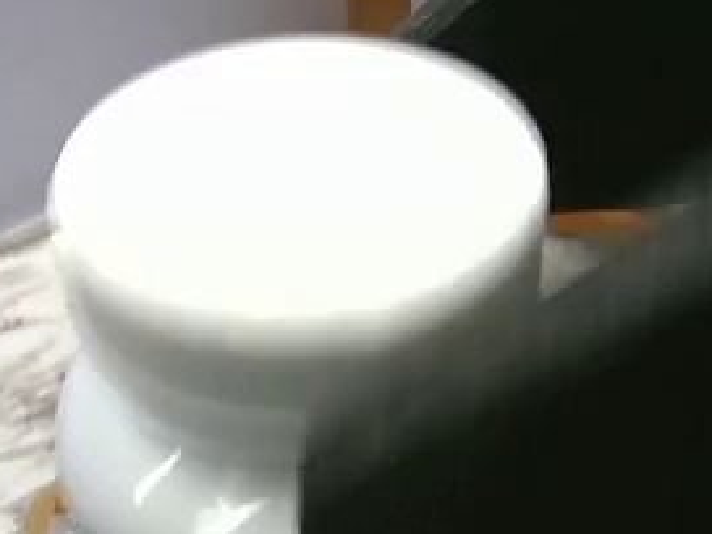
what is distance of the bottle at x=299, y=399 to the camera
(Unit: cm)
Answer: about 7.1 cm
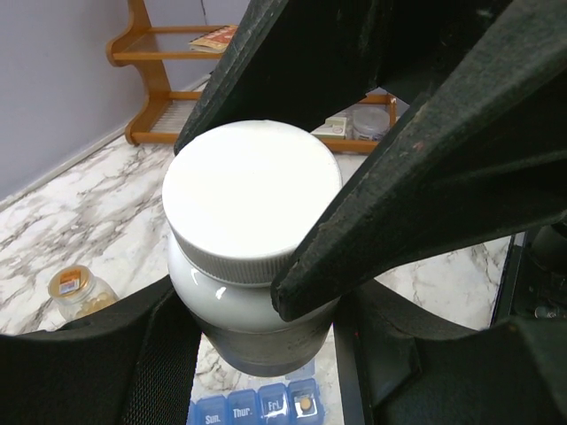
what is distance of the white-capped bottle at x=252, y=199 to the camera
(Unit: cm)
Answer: about 7.1 cm
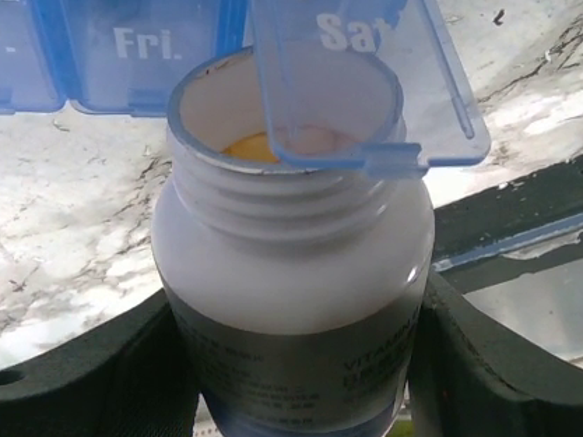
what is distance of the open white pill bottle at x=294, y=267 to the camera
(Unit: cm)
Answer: about 8.2 cm
